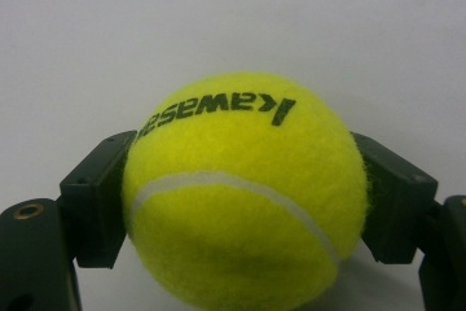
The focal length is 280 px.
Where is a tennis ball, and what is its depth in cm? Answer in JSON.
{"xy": [244, 195], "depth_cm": 5.8}
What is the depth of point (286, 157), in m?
0.060
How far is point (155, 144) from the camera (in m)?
0.067
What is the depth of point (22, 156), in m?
0.151
